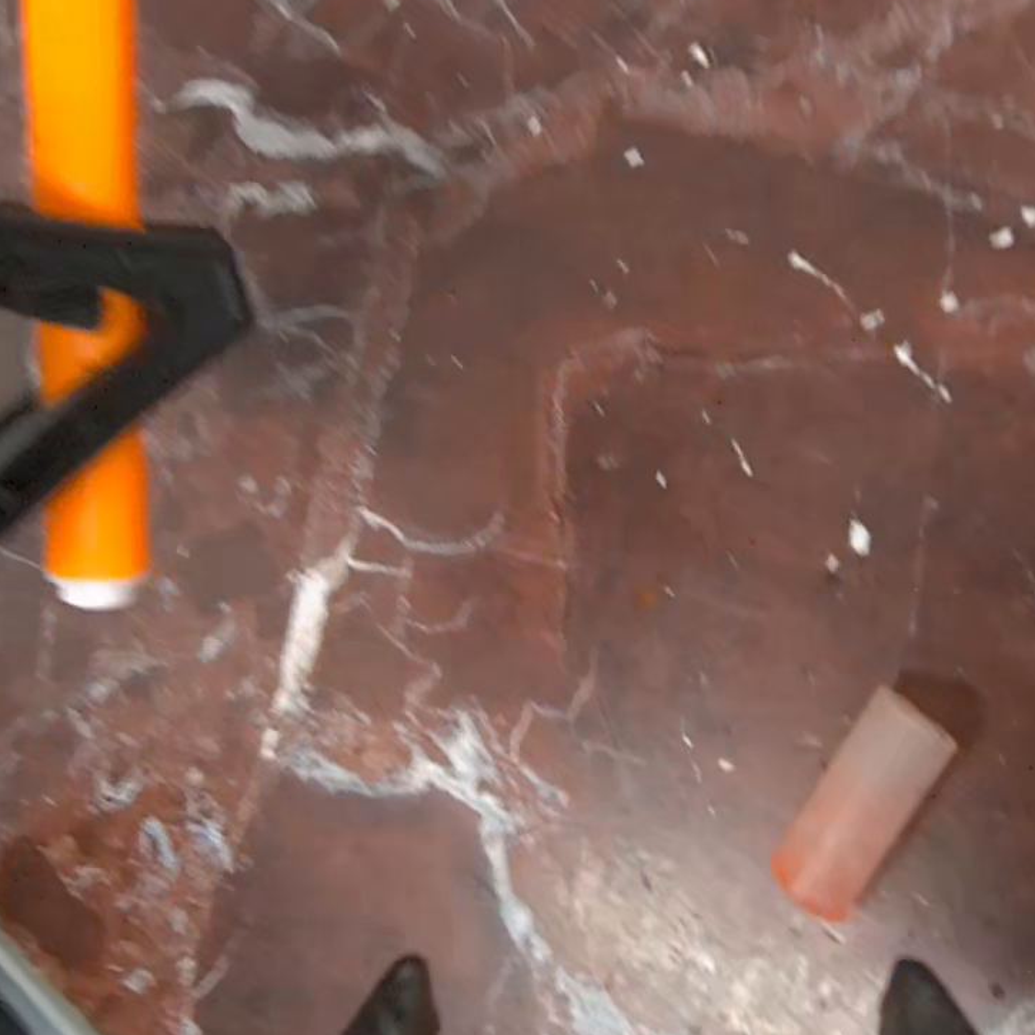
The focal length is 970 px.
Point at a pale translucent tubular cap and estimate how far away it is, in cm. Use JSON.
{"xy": [867, 804], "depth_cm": 16.3}
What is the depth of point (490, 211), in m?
0.238
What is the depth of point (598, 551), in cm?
20.7
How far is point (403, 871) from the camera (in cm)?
21.6
